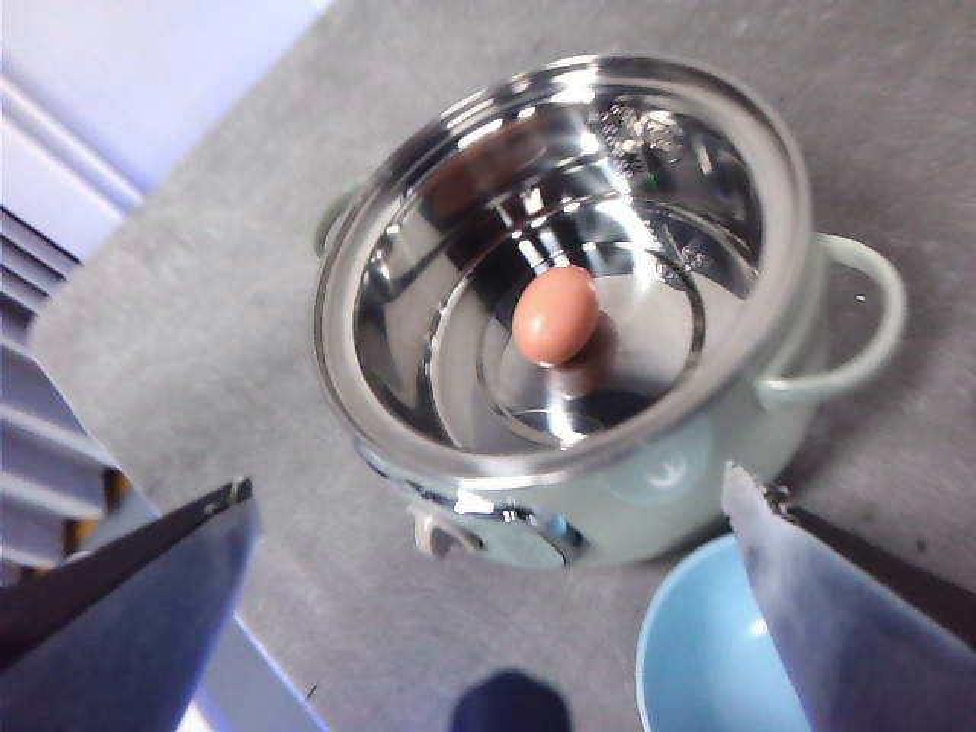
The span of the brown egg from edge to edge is 4.4 centimeters.
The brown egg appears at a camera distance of 35.5 centimeters.
